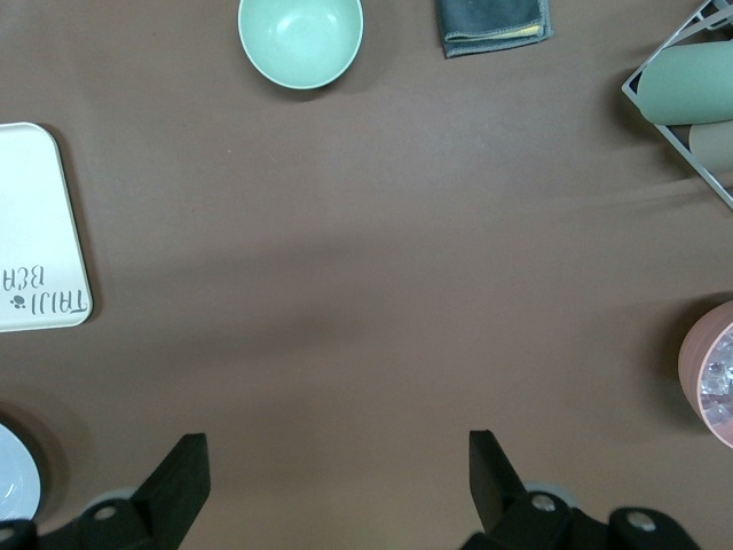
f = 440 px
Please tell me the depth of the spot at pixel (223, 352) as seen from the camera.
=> 60.9cm
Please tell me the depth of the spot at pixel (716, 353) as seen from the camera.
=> 52.9cm
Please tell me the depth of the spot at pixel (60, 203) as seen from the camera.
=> 57.0cm
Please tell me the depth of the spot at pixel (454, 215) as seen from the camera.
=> 55.9cm
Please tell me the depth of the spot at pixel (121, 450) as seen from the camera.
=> 64.7cm
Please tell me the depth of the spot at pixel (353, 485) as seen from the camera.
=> 64.3cm
